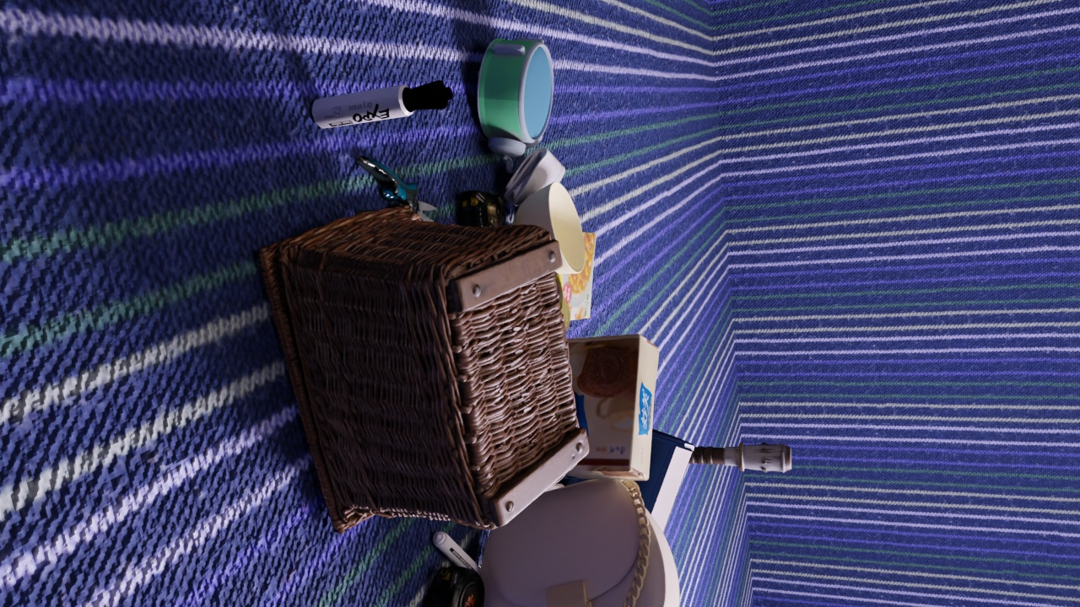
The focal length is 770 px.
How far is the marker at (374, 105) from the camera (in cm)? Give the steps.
Opposite edges: (311, 115), (452, 93)
Physical span parallel to the image plane: about 11.8 cm
Span in pixels = sqrt((452 - 311)^2 + (115 - 93)^2) = 143 px
Depth = focal length * physical span / span in pixels = 770 * 11.8 / 143 = 63.5 cm
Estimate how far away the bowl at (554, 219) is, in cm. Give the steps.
Opposite edges: (522, 201), (583, 269)
Physical span parallel to the image plane: about 11.6 cm
Span in pixels = sqrt((583 - 522)^2 + (269 - 201)^2) = 91 px
Depth = focal length * physical span / span in pixels = 770 * 11.6 / 91 = 98.2 cm
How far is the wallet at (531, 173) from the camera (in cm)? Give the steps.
Opposite edges: (507, 200), (556, 157)
Physical span parallel to the image plane: about 8.5 cm
Span in pixels = sqrt((556 - 507)^2 + (200 - 157)^2) = 65 px
Depth = focal length * physical span / span in pixels = 770 * 8.5 / 65 = 100.7 cm
